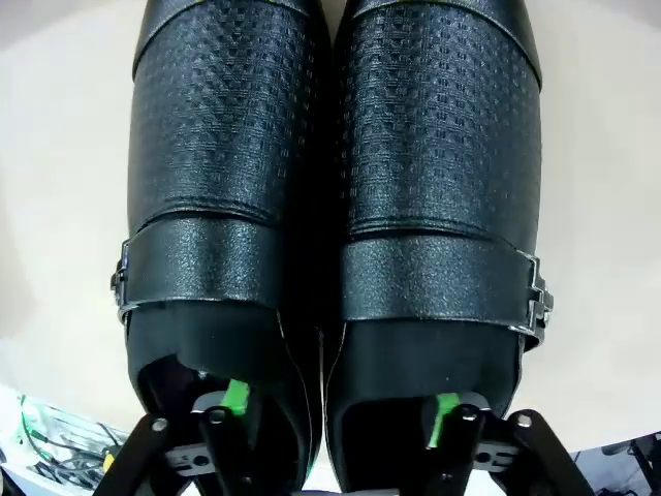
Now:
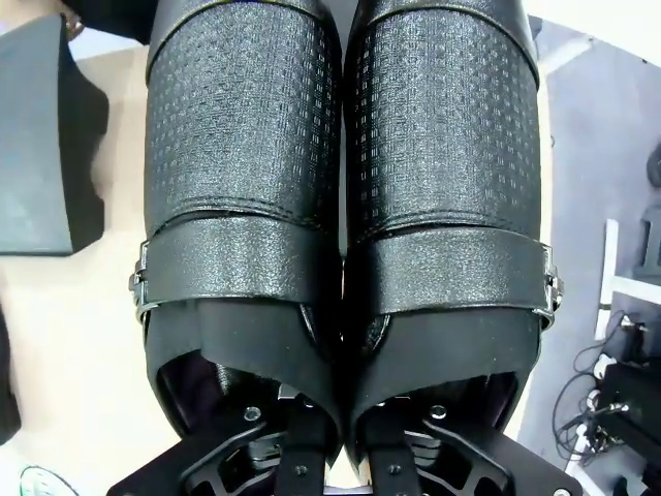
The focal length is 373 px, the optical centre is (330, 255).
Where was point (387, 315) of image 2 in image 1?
moved
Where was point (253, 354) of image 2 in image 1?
moved
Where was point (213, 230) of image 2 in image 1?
moved
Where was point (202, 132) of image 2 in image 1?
moved
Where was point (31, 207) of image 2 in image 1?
out of view
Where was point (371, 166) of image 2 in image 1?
moved
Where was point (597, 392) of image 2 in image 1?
out of view
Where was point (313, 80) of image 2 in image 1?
moved
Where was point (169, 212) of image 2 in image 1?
moved
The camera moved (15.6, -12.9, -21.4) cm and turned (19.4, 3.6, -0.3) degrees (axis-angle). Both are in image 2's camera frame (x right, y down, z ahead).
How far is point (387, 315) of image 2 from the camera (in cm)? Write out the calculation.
Same point in image 1: it moved, so can't triangulate
Depth by eye ≈ 10.5 cm
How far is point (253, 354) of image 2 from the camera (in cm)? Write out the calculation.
Same point in image 1: it moved, so can't triangulate
Depth by eye ≈ 10.1 cm
